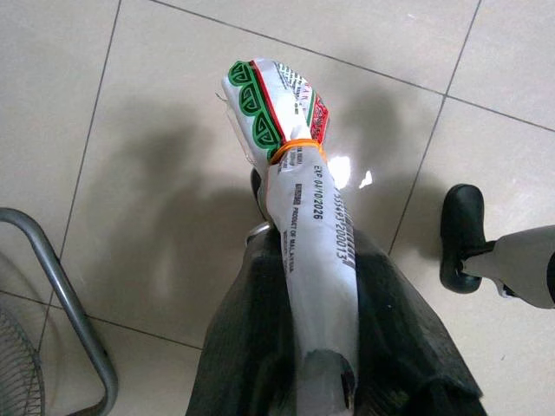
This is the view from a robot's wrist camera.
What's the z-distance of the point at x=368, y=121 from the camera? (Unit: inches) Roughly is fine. 24 inches
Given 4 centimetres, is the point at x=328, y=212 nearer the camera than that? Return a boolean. false
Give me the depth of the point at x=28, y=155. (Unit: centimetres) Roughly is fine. 59 centimetres
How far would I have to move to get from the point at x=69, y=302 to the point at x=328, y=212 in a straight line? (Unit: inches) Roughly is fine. 26 inches
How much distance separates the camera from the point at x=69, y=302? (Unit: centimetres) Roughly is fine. 60 centimetres
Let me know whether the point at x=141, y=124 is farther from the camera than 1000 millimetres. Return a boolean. false
